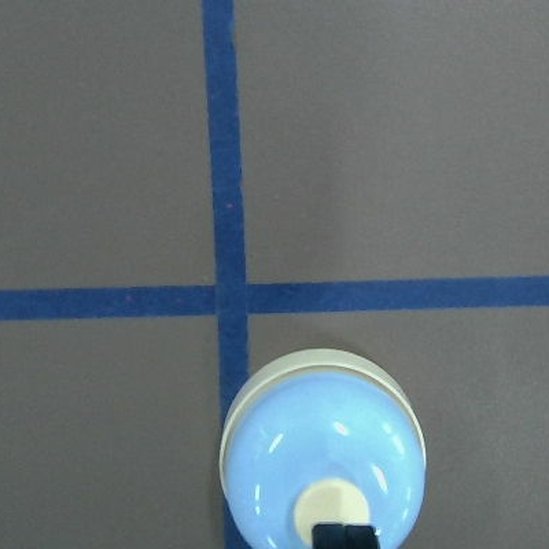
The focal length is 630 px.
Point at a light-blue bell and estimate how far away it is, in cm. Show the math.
Position in the image: (325, 452)
Edges: (220, 448), (426, 448)
Apparent span = 426 - 220 = 206 px
Actual span: about 6.2 cm
Distance = focal length * actual span / apparent span = 630 * 6.2 / 206 = 19.0 cm
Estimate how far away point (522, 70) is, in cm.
20.3
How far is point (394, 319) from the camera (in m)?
0.209
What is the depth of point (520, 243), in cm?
20.7
